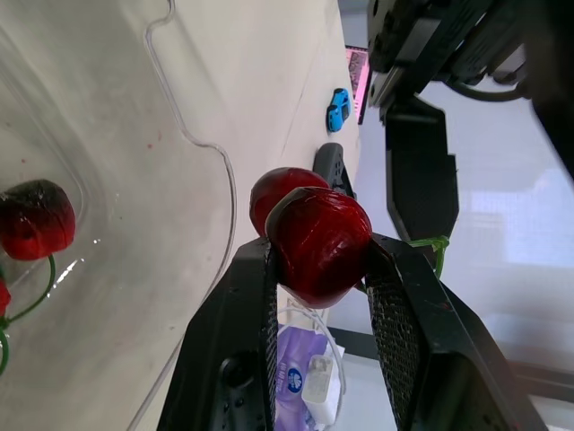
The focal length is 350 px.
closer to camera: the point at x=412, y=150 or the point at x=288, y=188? the point at x=288, y=188
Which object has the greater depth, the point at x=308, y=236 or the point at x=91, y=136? the point at x=91, y=136
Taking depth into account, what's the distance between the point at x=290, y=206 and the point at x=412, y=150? 0.080m
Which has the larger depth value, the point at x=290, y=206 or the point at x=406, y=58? the point at x=406, y=58
